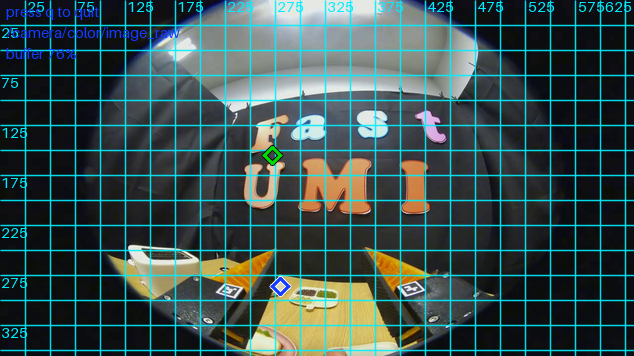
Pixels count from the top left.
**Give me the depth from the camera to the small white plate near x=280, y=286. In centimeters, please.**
48.1

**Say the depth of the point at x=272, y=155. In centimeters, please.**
100.5

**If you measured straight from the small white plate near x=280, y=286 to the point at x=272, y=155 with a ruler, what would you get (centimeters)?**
85.3

